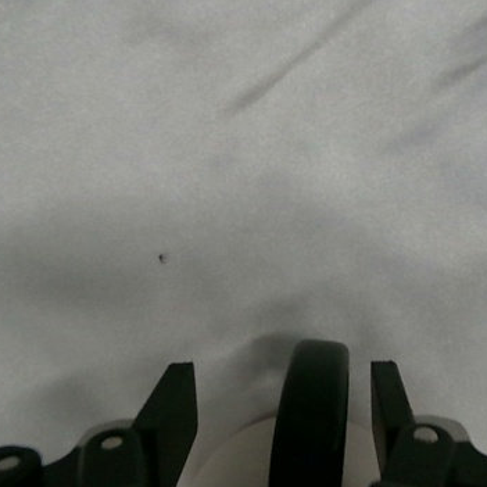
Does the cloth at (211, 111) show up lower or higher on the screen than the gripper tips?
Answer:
Higher
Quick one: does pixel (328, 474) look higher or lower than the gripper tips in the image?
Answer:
Lower
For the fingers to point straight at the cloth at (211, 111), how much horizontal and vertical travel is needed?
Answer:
Left by 2.5 centimeters, up by 8.3 centimeters
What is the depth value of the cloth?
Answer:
18.1 centimeters
